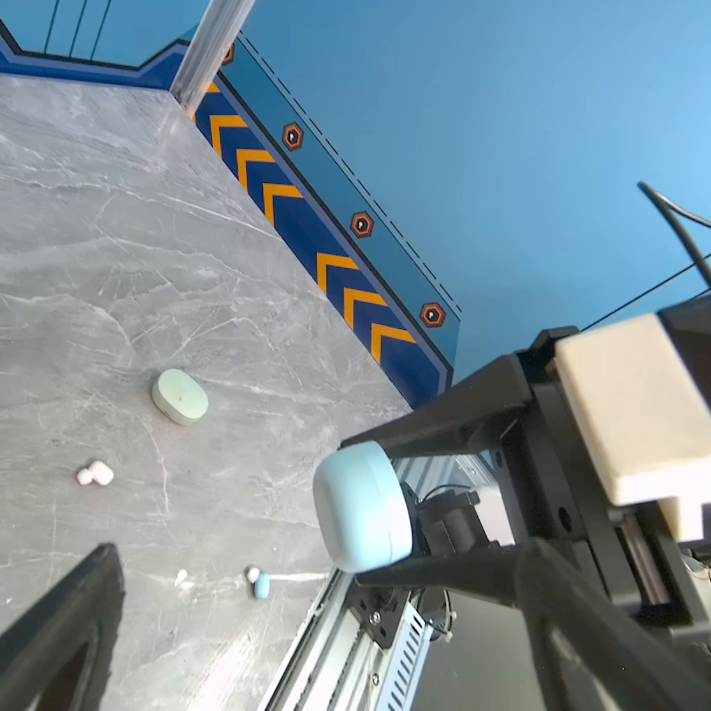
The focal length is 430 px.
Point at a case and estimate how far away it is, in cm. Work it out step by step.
Pixel: (360, 509)
Edges: (318, 521), (403, 495)
Apparent size = √((403 − 318)² + (521 − 495)²) = 89 px
True size ≈ 3.2 cm
Distance = focal length × true size ÷ apparent size = 430 × 3.2 ÷ 89 = 15.5 cm
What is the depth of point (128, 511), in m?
0.383
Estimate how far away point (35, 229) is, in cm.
46.9
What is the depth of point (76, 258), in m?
0.482
